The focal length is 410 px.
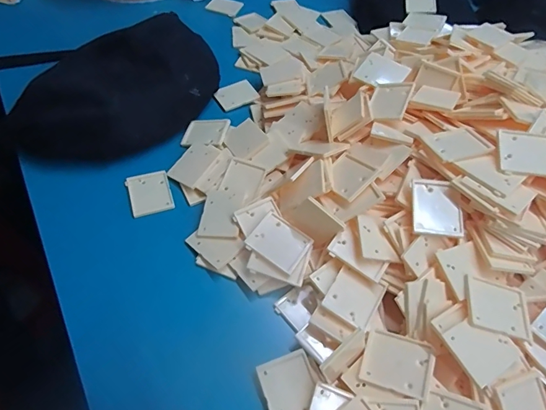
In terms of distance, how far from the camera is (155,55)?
472 mm

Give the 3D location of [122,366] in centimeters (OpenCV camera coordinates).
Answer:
(-12.3, 13.2, 34.4)

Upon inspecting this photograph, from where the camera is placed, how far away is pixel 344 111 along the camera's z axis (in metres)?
0.46

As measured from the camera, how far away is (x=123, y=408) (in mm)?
323

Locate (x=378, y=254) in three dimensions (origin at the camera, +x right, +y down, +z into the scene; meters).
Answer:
(0.090, 0.042, 0.353)

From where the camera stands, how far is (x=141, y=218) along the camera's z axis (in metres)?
0.41

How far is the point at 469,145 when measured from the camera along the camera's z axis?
373 millimetres

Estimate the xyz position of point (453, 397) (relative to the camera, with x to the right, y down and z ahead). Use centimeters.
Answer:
(13.0, 13.8, 30.4)

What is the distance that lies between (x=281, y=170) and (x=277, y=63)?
7.37 inches

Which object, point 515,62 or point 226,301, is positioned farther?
point 515,62

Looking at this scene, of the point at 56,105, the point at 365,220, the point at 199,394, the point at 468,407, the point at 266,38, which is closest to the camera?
the point at 468,407

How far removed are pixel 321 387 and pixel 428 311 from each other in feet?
0.33

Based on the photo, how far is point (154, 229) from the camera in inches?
15.96

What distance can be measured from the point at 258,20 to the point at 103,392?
53.5 cm

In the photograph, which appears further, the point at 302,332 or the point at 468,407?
the point at 302,332

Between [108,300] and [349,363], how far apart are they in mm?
211

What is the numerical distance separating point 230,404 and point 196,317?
7.9cm

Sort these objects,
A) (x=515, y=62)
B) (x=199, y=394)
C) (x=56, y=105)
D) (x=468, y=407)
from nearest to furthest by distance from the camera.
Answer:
1. (x=468, y=407)
2. (x=199, y=394)
3. (x=56, y=105)
4. (x=515, y=62)

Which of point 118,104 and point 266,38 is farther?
point 266,38

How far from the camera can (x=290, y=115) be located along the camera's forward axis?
1.511ft

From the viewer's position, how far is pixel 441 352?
33.0 cm

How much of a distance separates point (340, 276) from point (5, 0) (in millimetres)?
654

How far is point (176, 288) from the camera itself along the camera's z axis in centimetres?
38.1
